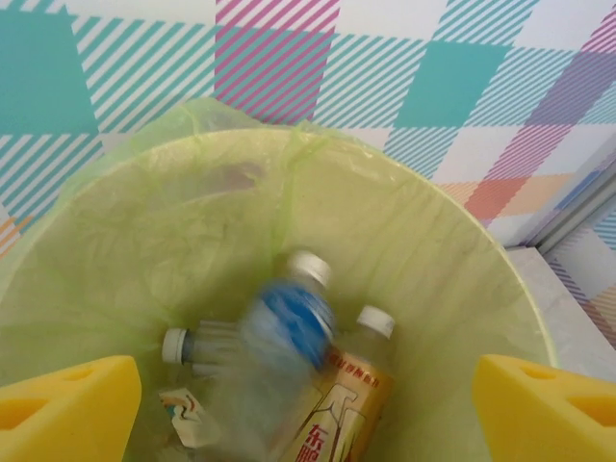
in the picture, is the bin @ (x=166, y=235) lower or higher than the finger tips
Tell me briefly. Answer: The bin @ (x=166, y=235) is higher in the picture.
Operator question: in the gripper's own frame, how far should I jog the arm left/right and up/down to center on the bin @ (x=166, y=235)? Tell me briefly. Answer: Shift 10.0 centimeters to the left and 5.0 centimeters down.
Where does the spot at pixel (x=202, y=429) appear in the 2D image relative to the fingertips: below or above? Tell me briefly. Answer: The spot at pixel (x=202, y=429) appears below the fingertips in the 2D image.
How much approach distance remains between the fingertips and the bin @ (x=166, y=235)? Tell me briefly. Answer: Around 17.9 centimeters forward.
